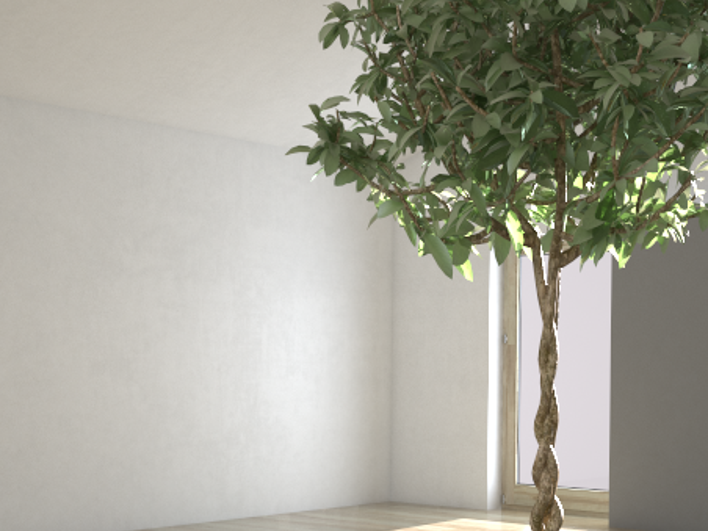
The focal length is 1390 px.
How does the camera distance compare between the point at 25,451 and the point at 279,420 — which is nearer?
the point at 25,451

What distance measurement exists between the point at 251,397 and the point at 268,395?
18 centimetres

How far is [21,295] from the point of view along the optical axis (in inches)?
346

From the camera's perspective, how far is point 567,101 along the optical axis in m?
1.99

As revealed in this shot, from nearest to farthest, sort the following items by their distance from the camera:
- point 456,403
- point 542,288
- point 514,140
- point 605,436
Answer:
point 514,140 < point 542,288 < point 605,436 < point 456,403

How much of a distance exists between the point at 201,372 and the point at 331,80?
88.1 inches

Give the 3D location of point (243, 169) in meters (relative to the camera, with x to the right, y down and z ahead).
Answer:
(-0.80, -0.69, 10.30)

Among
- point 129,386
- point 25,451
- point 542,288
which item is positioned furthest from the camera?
point 129,386

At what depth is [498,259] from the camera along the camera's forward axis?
8.01 ft

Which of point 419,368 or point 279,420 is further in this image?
point 419,368

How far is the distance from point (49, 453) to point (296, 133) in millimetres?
3079

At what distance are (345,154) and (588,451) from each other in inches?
334

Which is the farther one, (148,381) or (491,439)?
(491,439)

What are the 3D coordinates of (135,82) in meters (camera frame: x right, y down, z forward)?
(-1.39, -1.16, 9.05)

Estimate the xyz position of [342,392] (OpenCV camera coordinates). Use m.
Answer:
(-0.09, 1.01, 11.02)

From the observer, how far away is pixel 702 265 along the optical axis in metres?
9.36

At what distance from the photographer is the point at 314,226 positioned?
35.6ft

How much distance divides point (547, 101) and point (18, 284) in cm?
720

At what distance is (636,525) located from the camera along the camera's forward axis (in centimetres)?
956

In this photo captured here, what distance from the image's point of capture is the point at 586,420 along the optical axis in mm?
10488

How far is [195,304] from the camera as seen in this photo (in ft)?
32.4

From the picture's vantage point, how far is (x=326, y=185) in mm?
10981

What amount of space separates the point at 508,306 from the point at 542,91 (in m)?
9.09
